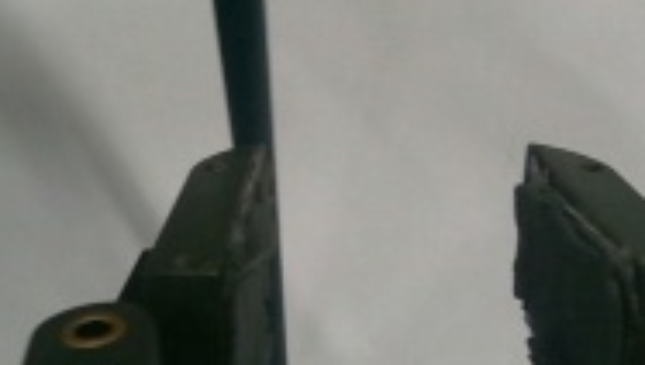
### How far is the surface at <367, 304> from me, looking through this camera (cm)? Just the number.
19.3

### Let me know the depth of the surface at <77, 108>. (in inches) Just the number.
9.4

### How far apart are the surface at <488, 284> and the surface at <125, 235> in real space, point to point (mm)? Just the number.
100

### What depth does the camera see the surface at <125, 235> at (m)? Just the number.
0.212

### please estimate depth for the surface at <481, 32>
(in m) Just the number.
0.239

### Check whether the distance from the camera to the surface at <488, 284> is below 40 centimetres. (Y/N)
Y

